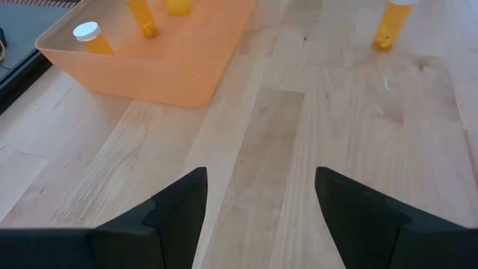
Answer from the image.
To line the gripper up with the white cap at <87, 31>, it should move 17 cm left and 7 cm up.
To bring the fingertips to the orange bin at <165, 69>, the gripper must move 8 cm left, 4 cm up and 12 cm forward.
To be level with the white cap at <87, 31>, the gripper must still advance 18 cm.
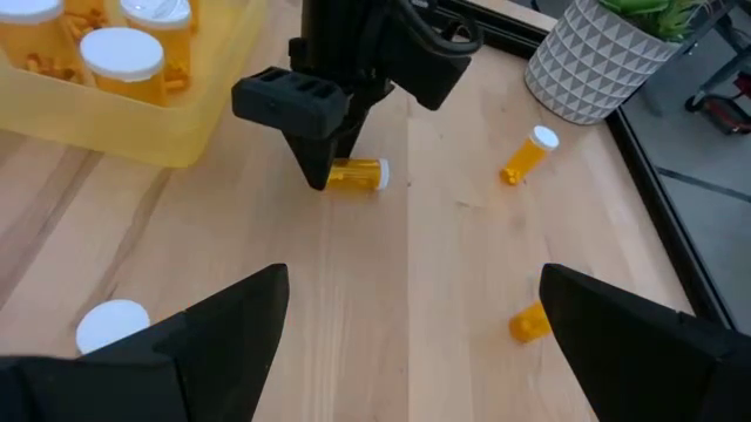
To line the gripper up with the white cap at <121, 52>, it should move 17 cm left and 7 cm up.
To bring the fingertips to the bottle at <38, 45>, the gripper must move 24 cm left, 7 cm up and 18 cm forward.
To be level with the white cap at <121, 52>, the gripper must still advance 16 cm.
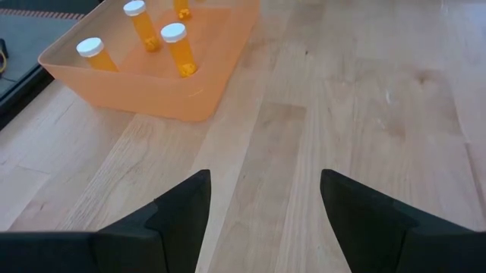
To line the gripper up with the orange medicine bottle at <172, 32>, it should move 9 cm left and 7 cm up.
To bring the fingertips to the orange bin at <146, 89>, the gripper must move 10 cm left, 2 cm up and 14 cm forward.
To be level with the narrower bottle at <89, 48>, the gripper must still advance 18 cm.
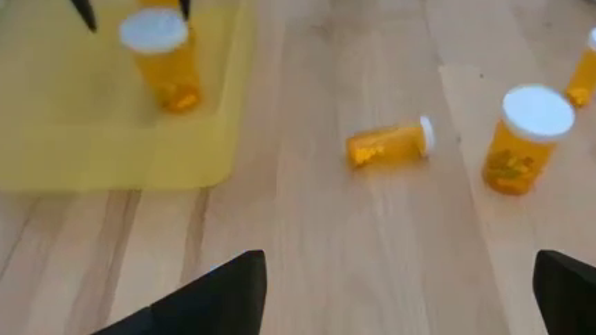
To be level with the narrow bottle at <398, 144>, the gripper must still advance 22 cm.
